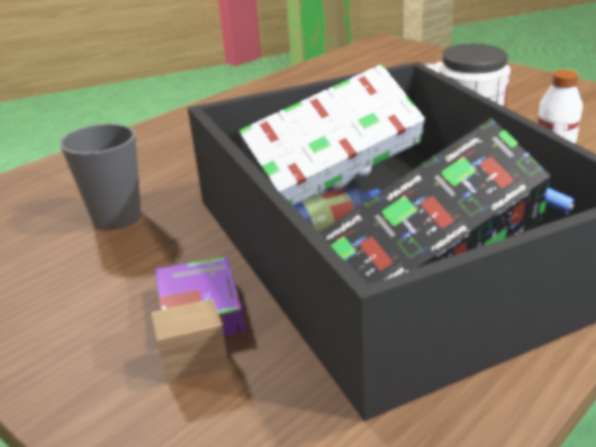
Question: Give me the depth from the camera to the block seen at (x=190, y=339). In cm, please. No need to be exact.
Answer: 58cm

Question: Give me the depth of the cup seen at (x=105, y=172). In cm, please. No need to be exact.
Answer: 77cm

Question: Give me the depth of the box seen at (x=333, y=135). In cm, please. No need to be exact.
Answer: 72cm

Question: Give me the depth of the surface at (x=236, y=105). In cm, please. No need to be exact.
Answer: 81cm

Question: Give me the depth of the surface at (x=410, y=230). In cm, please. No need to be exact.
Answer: 58cm

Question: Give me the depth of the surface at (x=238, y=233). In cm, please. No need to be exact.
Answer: 74cm

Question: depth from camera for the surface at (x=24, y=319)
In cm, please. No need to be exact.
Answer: 69cm

